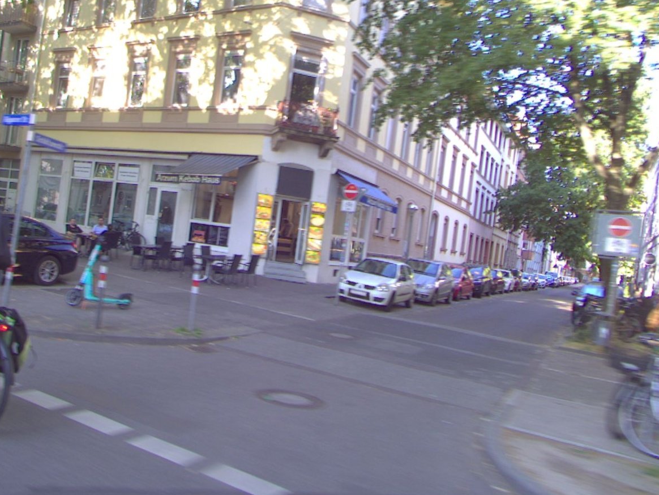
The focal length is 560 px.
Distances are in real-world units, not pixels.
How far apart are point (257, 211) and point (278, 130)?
2.77 meters

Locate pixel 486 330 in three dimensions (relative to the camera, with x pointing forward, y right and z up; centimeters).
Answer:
(1545, 410, -211)

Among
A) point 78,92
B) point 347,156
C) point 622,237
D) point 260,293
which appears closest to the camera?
point 622,237

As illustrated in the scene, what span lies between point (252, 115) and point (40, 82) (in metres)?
12.3

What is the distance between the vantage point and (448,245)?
38.2m

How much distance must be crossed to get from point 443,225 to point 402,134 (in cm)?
1061

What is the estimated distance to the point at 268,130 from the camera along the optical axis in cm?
1950

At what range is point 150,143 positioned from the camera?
21.7m

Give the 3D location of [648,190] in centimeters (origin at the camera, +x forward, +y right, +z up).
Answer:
(5930, 3107, 546)

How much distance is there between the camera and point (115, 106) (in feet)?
74.2

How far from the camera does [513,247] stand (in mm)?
66461

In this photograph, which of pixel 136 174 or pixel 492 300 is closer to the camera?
pixel 136 174

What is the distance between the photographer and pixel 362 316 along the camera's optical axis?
14.1 m

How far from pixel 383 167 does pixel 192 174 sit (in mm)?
10042

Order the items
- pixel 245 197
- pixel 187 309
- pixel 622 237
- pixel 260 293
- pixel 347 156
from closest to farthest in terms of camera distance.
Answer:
pixel 187 309 → pixel 622 237 → pixel 260 293 → pixel 245 197 → pixel 347 156

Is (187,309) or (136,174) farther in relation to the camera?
(136,174)

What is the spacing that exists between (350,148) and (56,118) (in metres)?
13.6

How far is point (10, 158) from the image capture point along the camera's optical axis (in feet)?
83.7

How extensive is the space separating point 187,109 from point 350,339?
13.9m

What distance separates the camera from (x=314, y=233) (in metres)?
20.2

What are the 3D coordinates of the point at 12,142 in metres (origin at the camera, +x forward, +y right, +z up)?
(24.86, -15.03, 4.79)

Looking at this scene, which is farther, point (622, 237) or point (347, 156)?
point (347, 156)

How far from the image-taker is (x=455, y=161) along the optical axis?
37.5 meters
